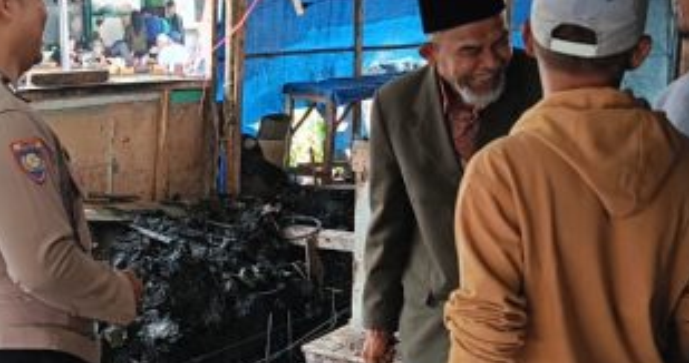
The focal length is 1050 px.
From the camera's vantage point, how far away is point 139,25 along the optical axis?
1834 cm

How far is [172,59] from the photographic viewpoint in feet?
53.0

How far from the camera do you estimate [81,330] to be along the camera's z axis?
2.82 m

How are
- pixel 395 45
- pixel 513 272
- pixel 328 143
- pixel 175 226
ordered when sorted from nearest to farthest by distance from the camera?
1. pixel 513 272
2. pixel 175 226
3. pixel 328 143
4. pixel 395 45

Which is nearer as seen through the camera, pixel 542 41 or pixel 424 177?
pixel 542 41

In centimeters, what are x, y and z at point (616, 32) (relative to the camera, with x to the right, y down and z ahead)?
(49, -27, 198)

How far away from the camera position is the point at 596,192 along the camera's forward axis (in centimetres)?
188

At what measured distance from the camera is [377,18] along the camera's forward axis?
16028 millimetres

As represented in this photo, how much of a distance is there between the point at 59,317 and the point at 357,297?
2790 mm

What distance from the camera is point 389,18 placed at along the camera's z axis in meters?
16.2

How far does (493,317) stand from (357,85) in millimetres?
11548

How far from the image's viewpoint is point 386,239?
303 centimetres

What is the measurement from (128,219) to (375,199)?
7944 millimetres

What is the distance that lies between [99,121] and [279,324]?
341 cm

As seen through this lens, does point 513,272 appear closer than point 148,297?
Yes

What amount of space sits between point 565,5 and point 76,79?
9719 millimetres

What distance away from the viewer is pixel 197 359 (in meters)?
8.40

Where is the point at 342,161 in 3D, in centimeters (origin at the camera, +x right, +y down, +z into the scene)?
(-4, -26, 1371)

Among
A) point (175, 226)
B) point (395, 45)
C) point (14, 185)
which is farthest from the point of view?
point (395, 45)

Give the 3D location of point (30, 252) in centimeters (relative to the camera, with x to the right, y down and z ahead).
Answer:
(-78, 18, 253)

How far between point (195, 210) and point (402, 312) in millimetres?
8696

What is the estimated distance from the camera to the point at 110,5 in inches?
762

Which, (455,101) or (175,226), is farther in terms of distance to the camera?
(175,226)
